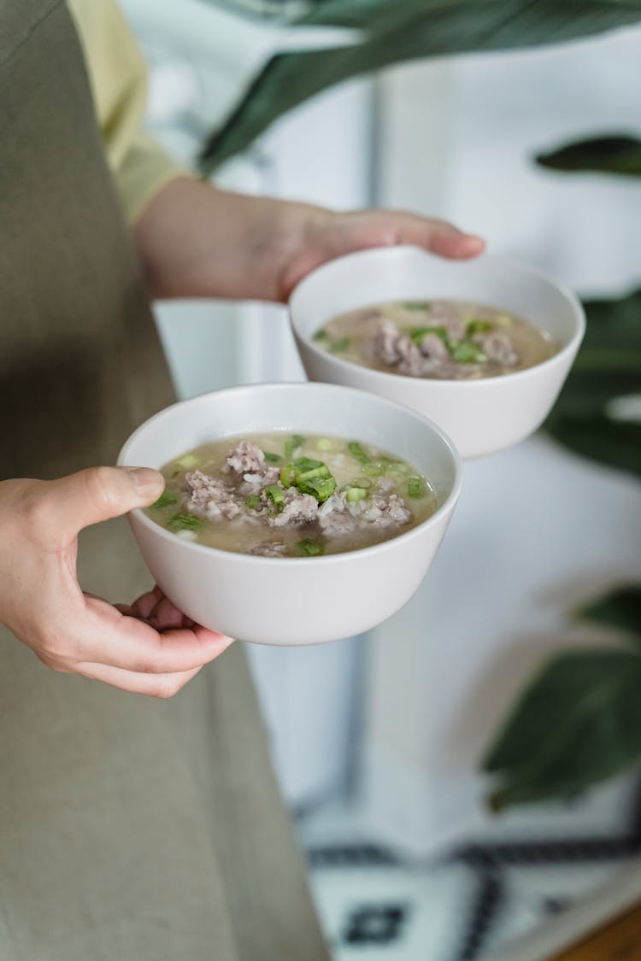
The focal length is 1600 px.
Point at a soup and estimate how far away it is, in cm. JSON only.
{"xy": [291, 495], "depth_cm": 72.8}
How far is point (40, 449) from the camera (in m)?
0.844
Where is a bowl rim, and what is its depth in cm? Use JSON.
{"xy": [318, 559], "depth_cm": 65.0}
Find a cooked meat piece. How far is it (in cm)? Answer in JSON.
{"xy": [209, 497], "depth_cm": 74.1}
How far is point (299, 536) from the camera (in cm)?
72.2
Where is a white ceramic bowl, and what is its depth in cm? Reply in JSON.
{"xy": [294, 579], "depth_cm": 65.4}
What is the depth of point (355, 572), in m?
0.661
